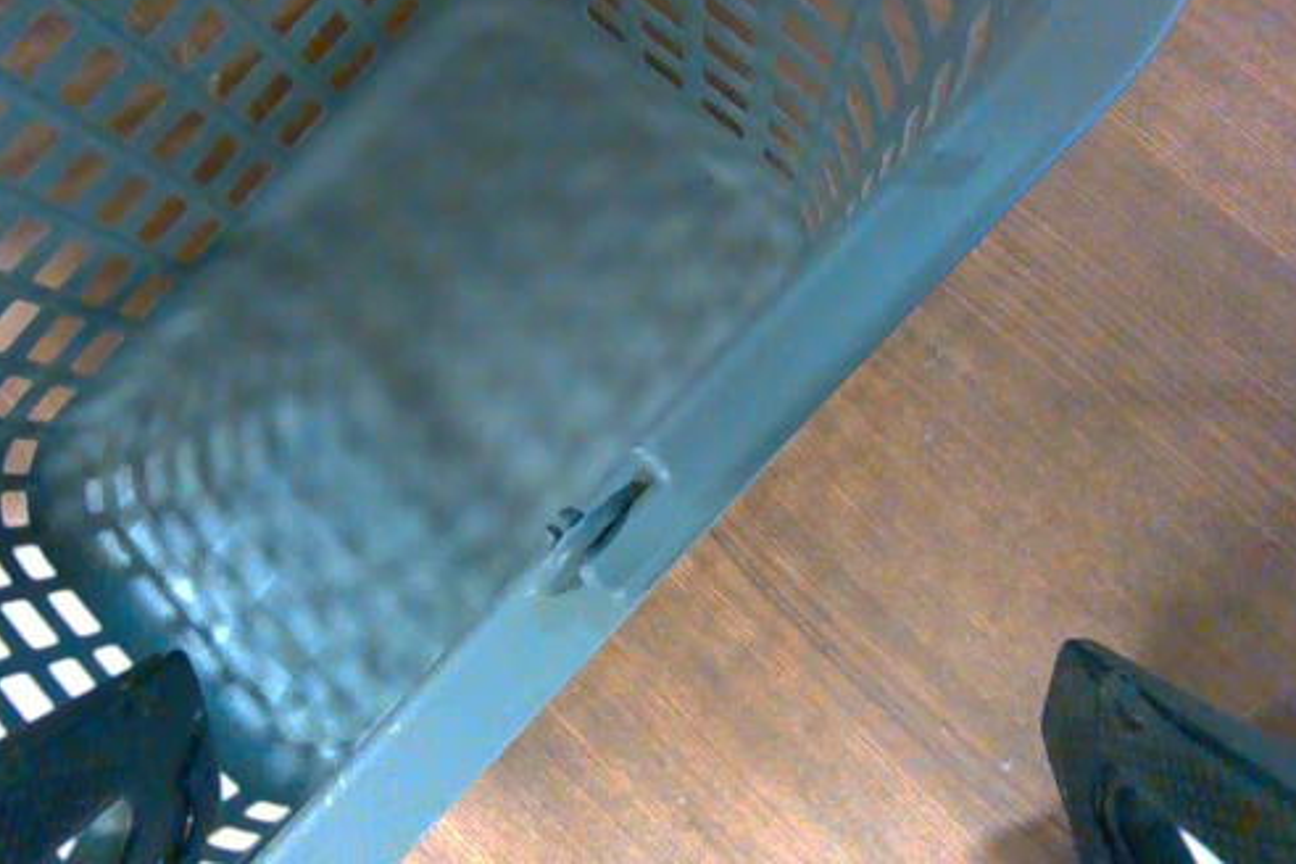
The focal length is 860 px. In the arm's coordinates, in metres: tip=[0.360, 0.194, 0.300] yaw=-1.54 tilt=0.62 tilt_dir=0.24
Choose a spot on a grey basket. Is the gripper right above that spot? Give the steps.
Grey basket: pixel (69, 77)
Where the gripper would land: (732, 564)
Error right in the image ≈ -0.217 m
Error up in the image ≈ 0.169 m
Image right, in the arm's axes = (cos(yaw), sin(yaw)) = (cos(-1.54), sin(-1.54)) = (0.031, -1.000)
Image up, in the arm's axes = (-sin(yaw), cos(yaw)) = (1.000, 0.031)
Move = error right × image right + error up × image up = -0.217 × (0.031, -1.000) + 0.169 × (1.000, 0.031) = (0.162, 0.222) m
Target = tip + move = (0.360, 0.194) + (0.162, 0.222) = (0.522, 0.416) m
Length of the move = √(0.162² + 0.222²) = 0.275 m
Lined up (within 0.02 m)? 0.275 ≥ 0.02, so no
